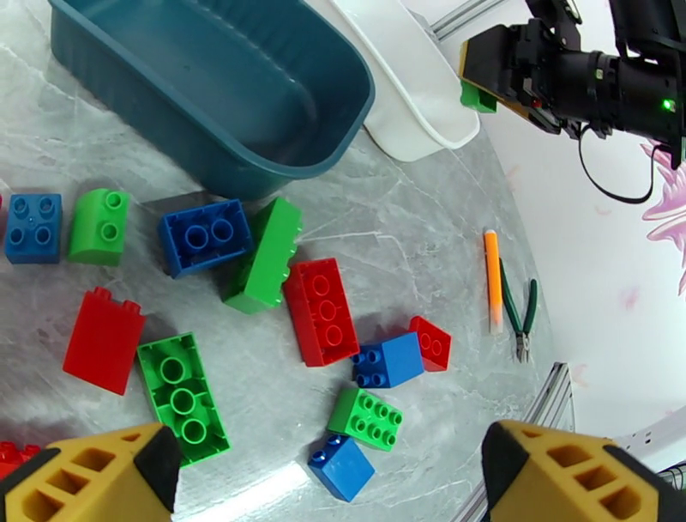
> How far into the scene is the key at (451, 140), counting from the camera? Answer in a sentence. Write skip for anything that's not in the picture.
skip
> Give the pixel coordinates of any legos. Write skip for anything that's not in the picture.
(322, 309)
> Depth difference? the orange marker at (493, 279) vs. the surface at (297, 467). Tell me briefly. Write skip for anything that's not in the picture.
0.199m behind.
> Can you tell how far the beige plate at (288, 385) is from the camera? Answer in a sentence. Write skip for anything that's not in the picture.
skip
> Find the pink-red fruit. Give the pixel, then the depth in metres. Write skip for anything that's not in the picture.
skip
